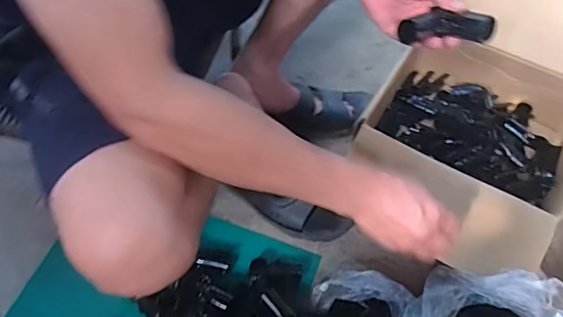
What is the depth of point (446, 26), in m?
0.59
